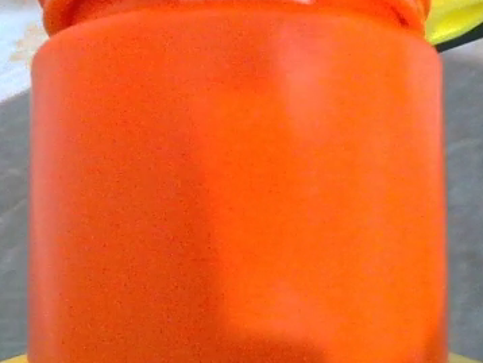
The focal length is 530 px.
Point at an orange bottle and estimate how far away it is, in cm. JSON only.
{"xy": [236, 253], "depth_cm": 5.0}
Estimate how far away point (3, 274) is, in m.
0.362
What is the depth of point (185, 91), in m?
0.050
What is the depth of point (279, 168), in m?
0.051
